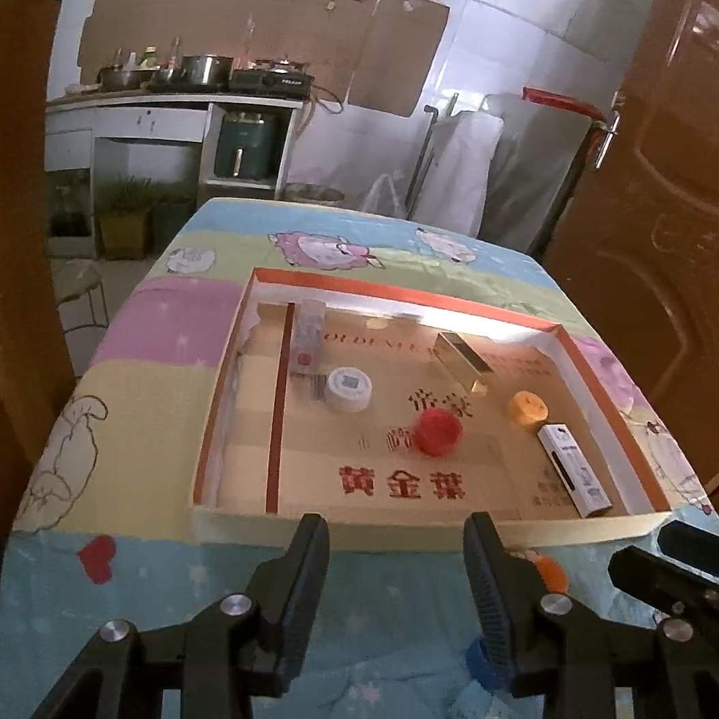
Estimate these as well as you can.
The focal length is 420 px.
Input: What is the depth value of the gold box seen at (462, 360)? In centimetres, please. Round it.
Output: 32 cm, roughly.
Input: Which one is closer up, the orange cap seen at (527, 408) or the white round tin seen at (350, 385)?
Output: The nearer one is the white round tin.
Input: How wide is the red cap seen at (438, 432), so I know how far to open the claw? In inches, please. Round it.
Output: The red cap seen at (438, 432): about 1 in.
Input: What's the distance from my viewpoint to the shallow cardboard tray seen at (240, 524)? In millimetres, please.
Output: Close to 171 mm.
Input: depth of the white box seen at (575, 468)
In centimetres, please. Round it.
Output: 28 cm.
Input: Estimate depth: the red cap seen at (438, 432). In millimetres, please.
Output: About 261 mm.
